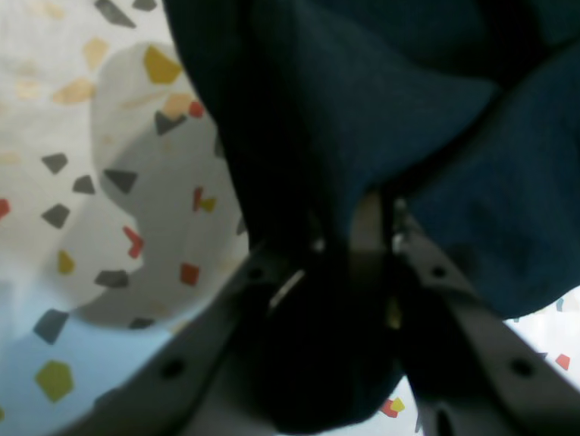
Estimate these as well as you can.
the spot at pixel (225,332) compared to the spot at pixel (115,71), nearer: spot at pixel (225,332)
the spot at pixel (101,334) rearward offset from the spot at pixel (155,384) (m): 0.102
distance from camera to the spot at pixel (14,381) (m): 0.161
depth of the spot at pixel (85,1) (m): 0.157
